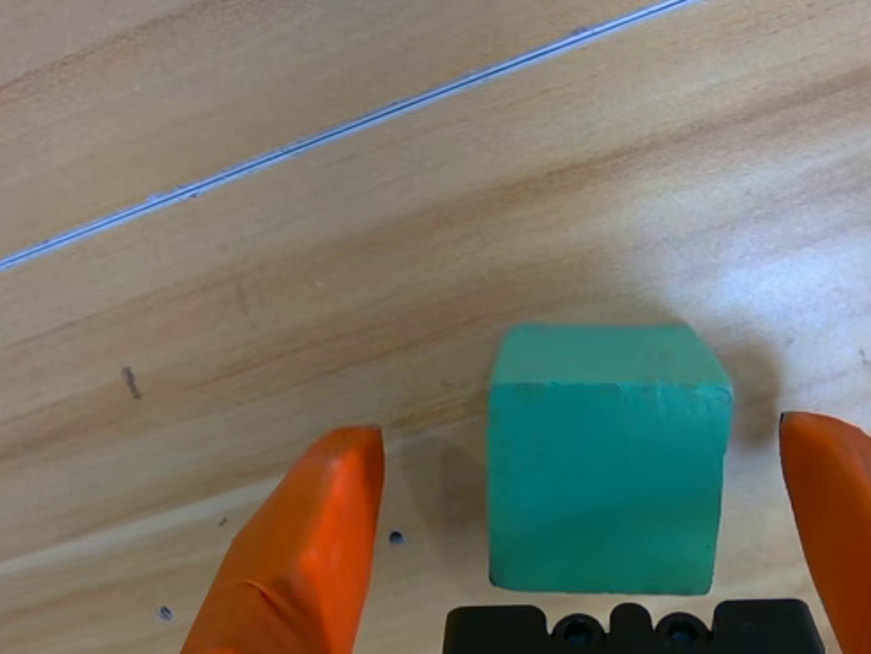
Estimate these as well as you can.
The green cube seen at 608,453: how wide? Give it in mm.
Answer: about 40 mm
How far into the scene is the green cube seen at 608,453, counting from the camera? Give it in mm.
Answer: about 117 mm
